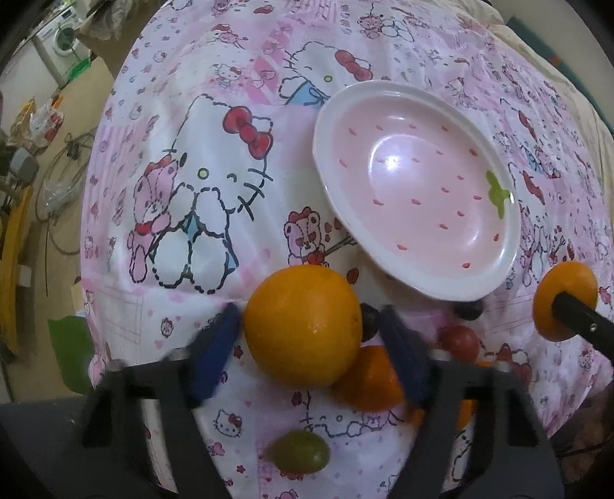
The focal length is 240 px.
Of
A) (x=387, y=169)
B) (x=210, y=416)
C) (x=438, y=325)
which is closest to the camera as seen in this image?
(x=210, y=416)

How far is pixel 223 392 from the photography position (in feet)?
0.35

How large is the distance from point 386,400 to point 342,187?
0.13 m

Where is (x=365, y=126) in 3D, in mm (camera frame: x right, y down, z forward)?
(48, -100, 176)

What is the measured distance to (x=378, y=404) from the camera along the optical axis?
4.01 inches

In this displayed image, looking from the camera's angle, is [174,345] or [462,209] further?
[462,209]

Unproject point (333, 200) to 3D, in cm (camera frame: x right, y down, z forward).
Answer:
(1.4, -2.5, 12.8)

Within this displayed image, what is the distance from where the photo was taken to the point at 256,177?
0.460 feet

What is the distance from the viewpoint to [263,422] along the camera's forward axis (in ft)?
0.35

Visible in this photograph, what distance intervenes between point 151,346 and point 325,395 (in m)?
0.10

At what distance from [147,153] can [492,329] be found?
0.31 meters

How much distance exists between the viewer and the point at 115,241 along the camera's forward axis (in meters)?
0.12

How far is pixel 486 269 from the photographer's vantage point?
0.464 ft

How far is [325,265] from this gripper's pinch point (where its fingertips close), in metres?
0.03

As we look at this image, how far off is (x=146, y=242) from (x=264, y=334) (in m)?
0.09

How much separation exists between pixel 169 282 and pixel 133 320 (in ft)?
0.11

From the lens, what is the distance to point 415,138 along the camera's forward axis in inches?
7.40

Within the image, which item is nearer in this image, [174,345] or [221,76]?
[174,345]

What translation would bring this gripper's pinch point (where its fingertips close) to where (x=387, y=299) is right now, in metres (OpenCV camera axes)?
(0.052, -0.001, 0.014)

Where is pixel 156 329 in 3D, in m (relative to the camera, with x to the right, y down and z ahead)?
(-0.084, 0.046, 0.106)

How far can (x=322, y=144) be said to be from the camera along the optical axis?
143mm

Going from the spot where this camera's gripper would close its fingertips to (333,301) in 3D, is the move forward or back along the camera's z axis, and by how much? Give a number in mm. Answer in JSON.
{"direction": "back", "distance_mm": 34}

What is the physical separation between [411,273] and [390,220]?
1.87 inches

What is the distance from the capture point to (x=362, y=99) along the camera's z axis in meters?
0.17

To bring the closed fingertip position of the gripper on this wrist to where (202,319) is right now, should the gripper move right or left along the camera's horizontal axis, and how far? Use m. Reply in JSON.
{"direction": "left", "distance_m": 0.056}

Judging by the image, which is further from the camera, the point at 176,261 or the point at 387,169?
the point at 387,169

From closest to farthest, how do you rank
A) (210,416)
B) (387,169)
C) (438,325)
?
(210,416) < (438,325) < (387,169)
